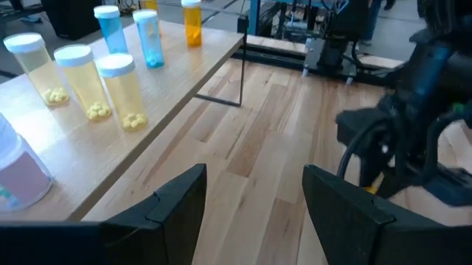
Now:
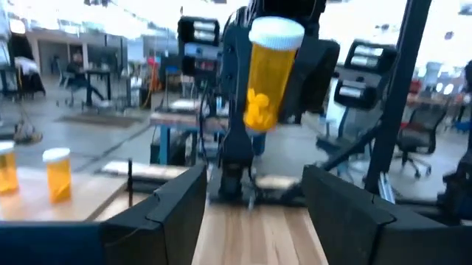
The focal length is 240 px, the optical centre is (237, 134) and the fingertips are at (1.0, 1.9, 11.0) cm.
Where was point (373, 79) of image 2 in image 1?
out of view
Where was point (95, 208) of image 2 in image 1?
[220, 57]
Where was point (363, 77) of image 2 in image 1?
out of view
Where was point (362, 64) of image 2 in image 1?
out of view
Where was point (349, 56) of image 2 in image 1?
out of view
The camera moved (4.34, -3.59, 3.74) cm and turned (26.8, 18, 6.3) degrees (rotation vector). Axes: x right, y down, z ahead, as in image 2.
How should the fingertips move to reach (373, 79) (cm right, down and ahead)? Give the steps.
Same point in image 1: out of view, so can't triangulate
Depth by eye ≈ 20.3 cm
Right of the camera = (x - centre x) × depth / focal length = (373 - 237) × 20.3 / 240 = 11.5 cm
Down from the camera = (y - centre y) × depth / focal length = (79 - 134) × 20.3 / 240 = -4.7 cm
Offset = (right, down, depth) - fingertips = (11.5, -4.7, 20.3) - (1.0, 1.9, 11.0) = (10.5, -6.6, 9.3) cm
Between the fingers? no
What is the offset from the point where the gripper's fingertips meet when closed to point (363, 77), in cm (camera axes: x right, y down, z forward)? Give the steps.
Same point in image 1: out of view, so can't triangulate
Depth by eye ≈ 20.6 cm
Right of the camera = (x - centre x) × depth / focal length = (363 - 237) × 20.6 / 240 = 10.8 cm
Down from the camera = (y - centre y) × depth / focal length = (77 - 134) × 20.6 / 240 = -4.9 cm
Offset = (right, down, depth) - fingertips = (10.8, -4.9, 20.6) - (1.0, 1.9, 11.0) = (9.8, -6.8, 9.6) cm
Between the fingers? no
